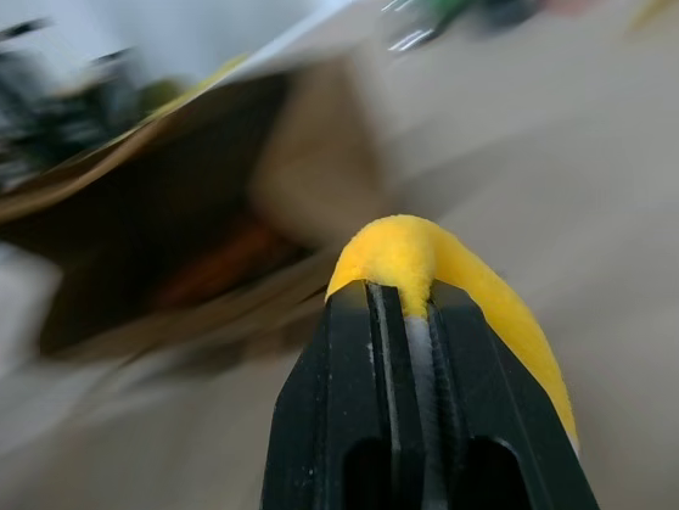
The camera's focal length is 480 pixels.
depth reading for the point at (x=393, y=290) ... 80 mm
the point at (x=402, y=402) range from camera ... 61 mm
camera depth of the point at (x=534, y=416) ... 61 mm
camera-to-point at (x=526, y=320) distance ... 110 mm
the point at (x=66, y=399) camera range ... 322 mm
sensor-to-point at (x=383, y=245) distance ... 98 mm
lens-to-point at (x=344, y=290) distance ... 81 mm
